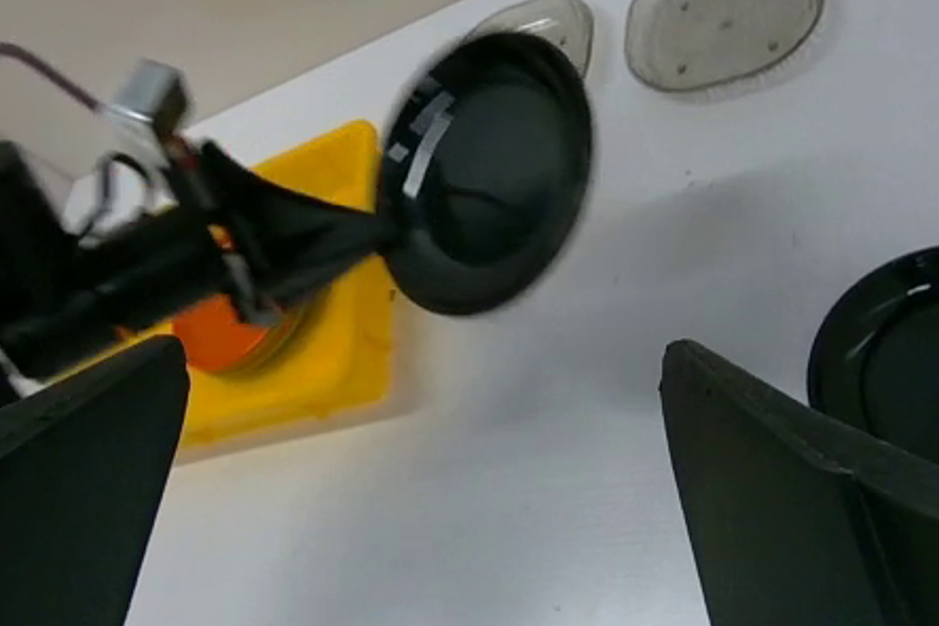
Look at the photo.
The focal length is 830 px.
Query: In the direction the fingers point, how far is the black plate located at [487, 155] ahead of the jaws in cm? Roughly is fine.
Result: 24
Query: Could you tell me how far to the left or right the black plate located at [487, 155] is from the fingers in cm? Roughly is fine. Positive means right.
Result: 2
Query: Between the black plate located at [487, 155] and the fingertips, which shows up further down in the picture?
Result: the fingertips
